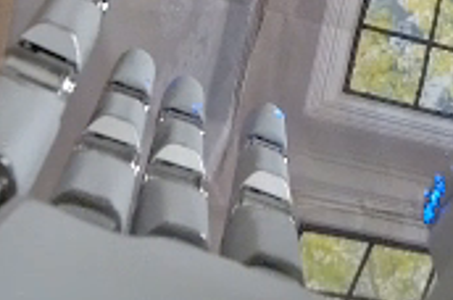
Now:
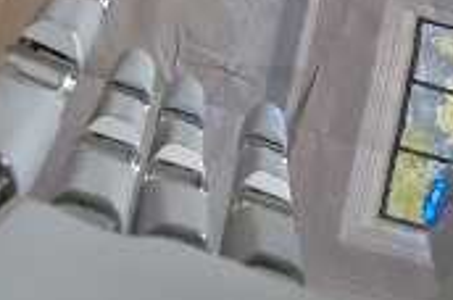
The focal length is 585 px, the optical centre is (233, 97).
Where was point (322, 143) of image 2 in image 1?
[289, 23]
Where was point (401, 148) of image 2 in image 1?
[365, 26]
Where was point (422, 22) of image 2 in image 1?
out of view
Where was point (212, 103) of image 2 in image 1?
out of view
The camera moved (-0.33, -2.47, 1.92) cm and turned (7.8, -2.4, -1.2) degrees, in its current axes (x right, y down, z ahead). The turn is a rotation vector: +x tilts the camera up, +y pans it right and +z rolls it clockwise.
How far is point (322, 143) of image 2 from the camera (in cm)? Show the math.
In image 1: (289, 23)
Lens distortion: small, but non-square pixels can throw off triangulation
Estimated depth ~ 49.1 cm
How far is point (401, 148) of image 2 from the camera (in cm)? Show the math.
In image 1: (365, 26)
Lens distortion: small, but non-square pixels can throw off triangulation
Estimated depth ~ 49.7 cm
